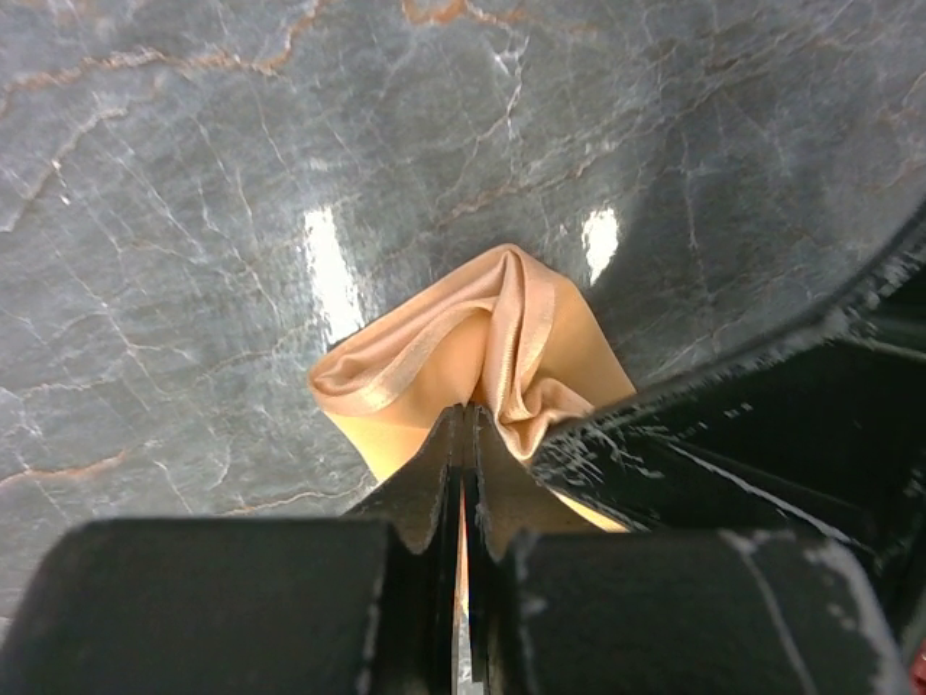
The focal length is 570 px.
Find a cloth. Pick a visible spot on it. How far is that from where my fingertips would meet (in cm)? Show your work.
Where the fingertips would meet: pixel (465, 421), depth ≈ 14.9 cm
Cloth: pixel (502, 333), depth ≈ 15.7 cm
Ahead = object depth - fingertip depth = 15.7 - 14.9 = 0.8 cm
Right of the fingertips ≈ 1.0 cm
Down from the fingertips ≈ -2.3 cm
Straight-line distance = √(ahead² + right² + down²) = √(0.8² + 1.0² + (-2.3)²) = 2.6 cm
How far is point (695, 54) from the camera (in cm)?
15.3
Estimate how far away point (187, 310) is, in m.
0.170
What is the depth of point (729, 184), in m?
0.163
